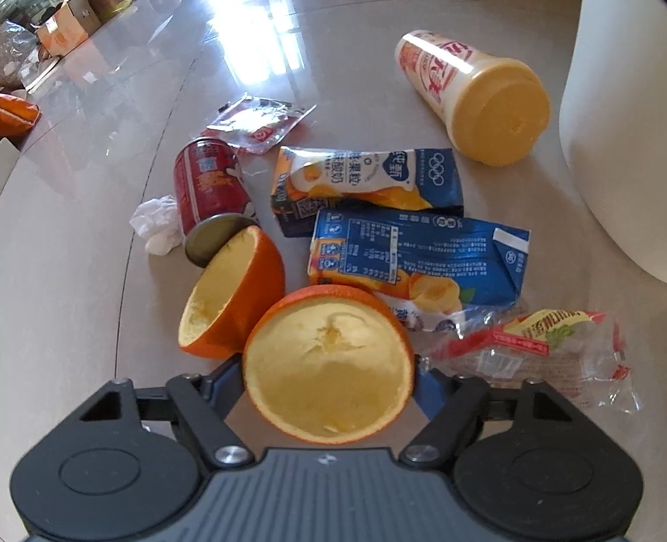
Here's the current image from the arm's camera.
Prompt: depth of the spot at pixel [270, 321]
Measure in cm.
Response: 13.0 cm, roughly.

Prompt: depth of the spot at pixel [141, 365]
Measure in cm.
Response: 19.6 cm, roughly.

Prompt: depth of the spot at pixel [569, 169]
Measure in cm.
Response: 19.1 cm, roughly.

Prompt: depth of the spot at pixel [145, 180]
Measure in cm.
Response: 27.1 cm, roughly.

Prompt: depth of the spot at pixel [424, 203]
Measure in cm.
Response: 15.7 cm, roughly.

